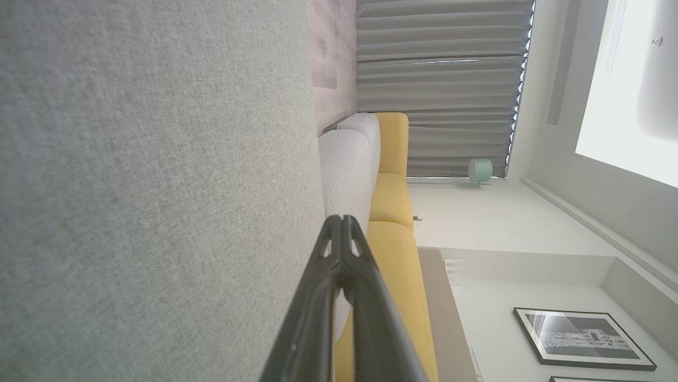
- What depth does the camera see the spot at pixel (51, 200) at?
A) 3 inches
B) 6 inches
- A) 3 inches
